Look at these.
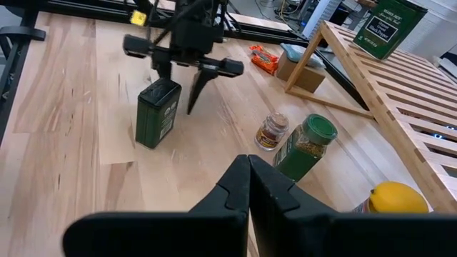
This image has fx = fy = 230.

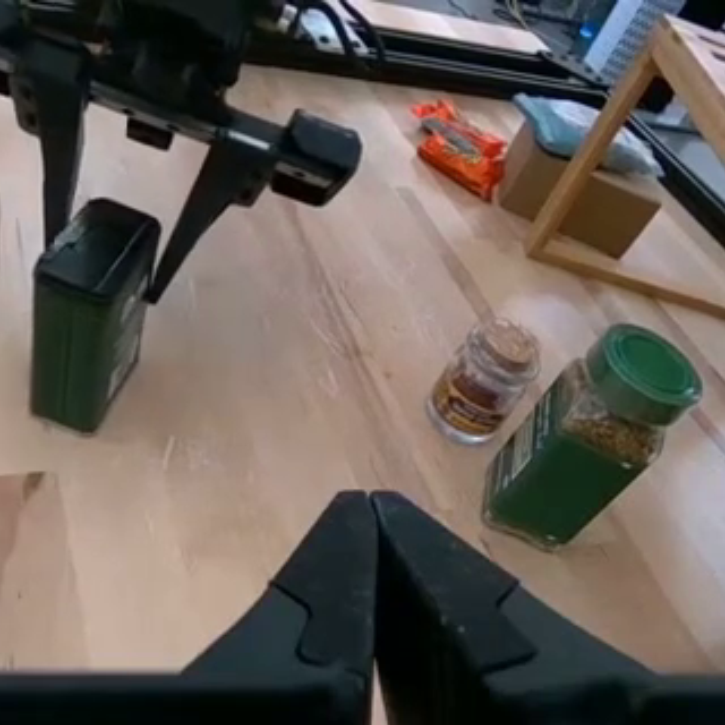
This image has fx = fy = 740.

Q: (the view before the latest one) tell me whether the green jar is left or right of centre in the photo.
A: right
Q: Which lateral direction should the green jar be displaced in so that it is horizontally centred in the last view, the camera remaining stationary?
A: left
